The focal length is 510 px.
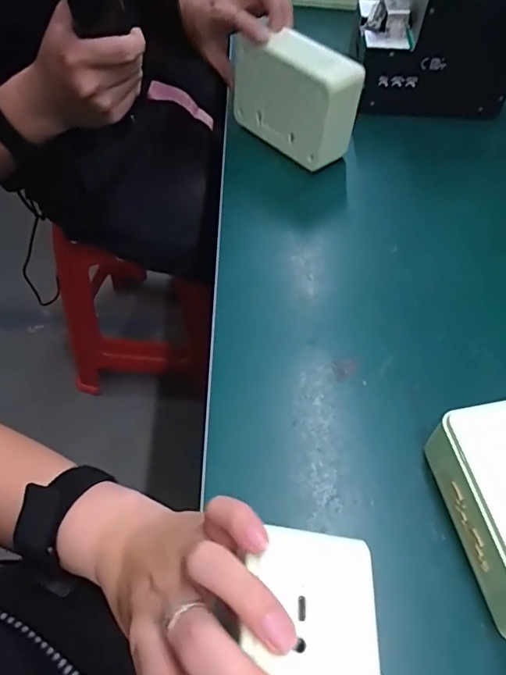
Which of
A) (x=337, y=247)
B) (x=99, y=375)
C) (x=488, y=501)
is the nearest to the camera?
(x=488, y=501)

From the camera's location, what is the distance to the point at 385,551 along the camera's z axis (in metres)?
0.350

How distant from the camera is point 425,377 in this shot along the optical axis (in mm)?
424

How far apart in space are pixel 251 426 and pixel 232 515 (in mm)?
186

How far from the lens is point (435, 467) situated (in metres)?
0.372

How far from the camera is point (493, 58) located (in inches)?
23.21

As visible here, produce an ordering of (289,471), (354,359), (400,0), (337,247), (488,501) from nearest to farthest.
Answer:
1. (488,501)
2. (289,471)
3. (354,359)
4. (337,247)
5. (400,0)

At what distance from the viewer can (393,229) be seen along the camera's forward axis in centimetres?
52.9

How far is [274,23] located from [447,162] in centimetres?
25.4

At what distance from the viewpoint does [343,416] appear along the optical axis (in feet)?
1.327

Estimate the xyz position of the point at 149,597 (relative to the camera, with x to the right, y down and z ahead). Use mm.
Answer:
(-45, 114, 222)

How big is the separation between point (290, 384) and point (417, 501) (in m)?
0.131

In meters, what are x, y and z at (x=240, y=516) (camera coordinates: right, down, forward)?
(-0.005, 0.075, 0.212)

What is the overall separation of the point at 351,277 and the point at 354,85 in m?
0.200

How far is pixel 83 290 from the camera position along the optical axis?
48.03 inches

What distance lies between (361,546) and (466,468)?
0.462 ft

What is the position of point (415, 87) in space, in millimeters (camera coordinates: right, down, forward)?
(199, -306, 621)

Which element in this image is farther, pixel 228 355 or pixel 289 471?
pixel 228 355

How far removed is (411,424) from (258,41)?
0.422 meters

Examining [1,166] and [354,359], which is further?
[1,166]

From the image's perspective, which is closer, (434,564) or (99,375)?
(434,564)

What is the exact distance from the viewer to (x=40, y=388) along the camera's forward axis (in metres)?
1.253

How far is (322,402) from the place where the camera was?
0.410m
